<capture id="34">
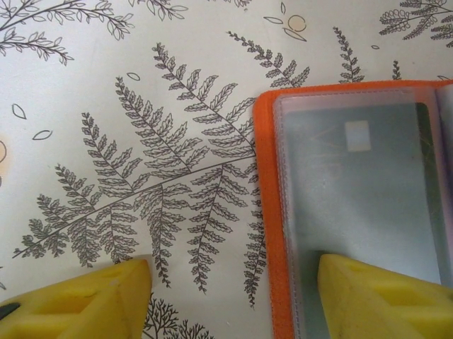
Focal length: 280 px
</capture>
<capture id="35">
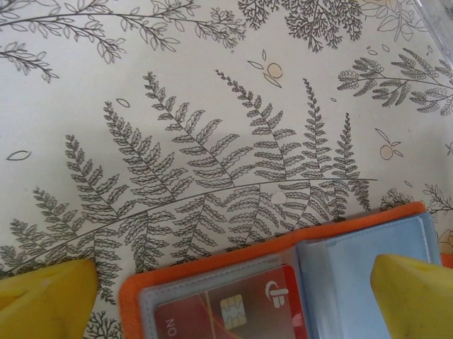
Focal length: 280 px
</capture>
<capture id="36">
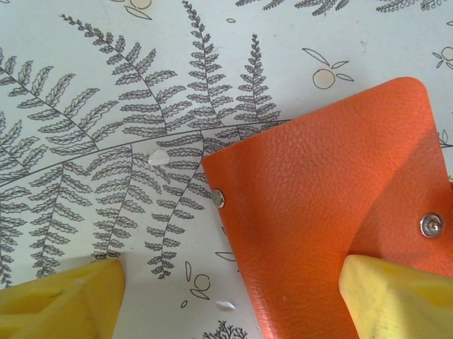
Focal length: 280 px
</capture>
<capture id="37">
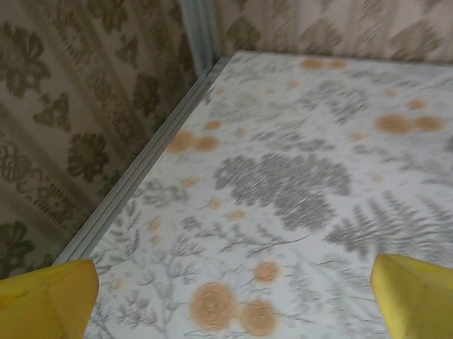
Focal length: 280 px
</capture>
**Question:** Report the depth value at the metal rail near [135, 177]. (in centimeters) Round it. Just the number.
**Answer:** 36

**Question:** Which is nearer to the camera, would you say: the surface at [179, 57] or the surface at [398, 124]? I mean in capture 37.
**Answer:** surface at [398, 124]

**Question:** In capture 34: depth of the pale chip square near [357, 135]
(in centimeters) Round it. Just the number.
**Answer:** 10

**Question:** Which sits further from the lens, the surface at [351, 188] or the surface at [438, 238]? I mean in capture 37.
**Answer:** surface at [351, 188]

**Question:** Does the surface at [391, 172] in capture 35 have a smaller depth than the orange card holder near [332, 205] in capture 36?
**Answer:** No

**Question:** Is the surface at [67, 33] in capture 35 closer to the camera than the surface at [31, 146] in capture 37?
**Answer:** Yes

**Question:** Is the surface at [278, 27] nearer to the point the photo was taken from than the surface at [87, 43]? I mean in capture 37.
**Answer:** No

